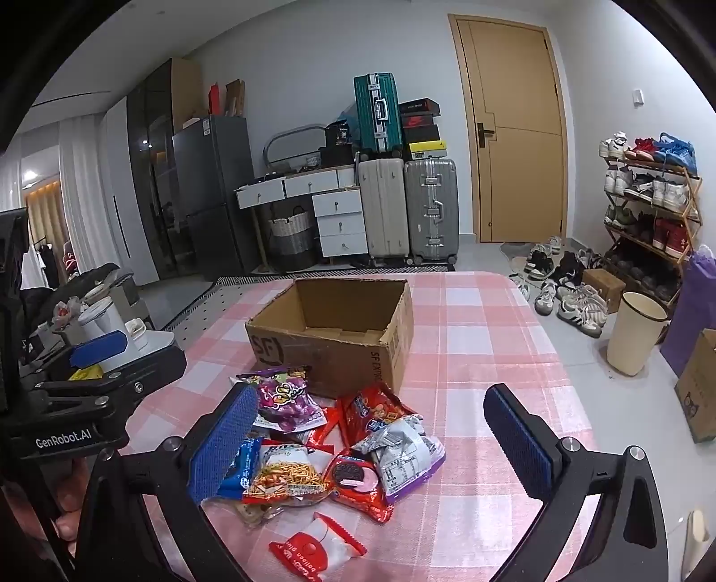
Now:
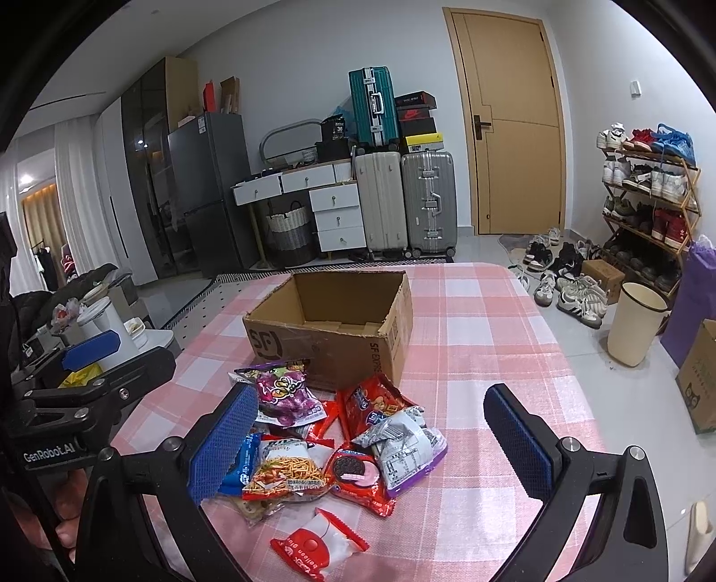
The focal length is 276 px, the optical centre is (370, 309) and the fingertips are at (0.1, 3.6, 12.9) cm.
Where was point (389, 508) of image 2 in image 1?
[387, 514]
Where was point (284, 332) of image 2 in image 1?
[286, 339]
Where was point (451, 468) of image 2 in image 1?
[448, 475]
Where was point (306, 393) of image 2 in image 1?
[307, 399]
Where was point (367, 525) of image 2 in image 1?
[365, 530]
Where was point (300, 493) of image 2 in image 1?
[300, 498]
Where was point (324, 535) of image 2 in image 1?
[322, 539]
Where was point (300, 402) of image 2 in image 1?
[301, 408]
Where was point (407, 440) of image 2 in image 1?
[406, 448]
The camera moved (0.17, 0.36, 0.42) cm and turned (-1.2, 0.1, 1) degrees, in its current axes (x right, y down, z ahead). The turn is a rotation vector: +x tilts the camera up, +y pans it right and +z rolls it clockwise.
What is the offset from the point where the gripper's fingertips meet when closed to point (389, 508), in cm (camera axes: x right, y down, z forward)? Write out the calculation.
In image 1: (387, 514)
Lens distortion: too large to triangulate
Estimated depth ≈ 20.9 cm
Right of the camera ≈ 1.8 cm
Down from the camera ≈ 18.7 cm
Offset = (right, down, depth) - fingertips = (1.8, 18.7, 20.9) - (0.1, 3.6, 12.9) = (1.7, 15.1, 8.0) cm
Would the fingertips close on that exact spot? no
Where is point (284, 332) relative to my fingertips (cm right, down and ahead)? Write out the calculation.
In image 1: (286, 339)
Lens distortion: small
With the camera's turn undone = (286, 339) rotated by (1.2, -0.1, -1) degrees = (286, 335)
Parallax in y = 335 - 332 = 3 px, too small to triangulate
Estimated depth ≈ 33.3 cm
Right of the camera ≈ -10.8 cm
Down from the camera ≈ 2.9 cm
Offset = (right, down, depth) - fingertips = (-10.8, 2.9, 33.3) - (0.1, 3.6, 12.9) = (-10.9, -0.7, 20.4) cm
Would the fingertips close on that exact spot? no
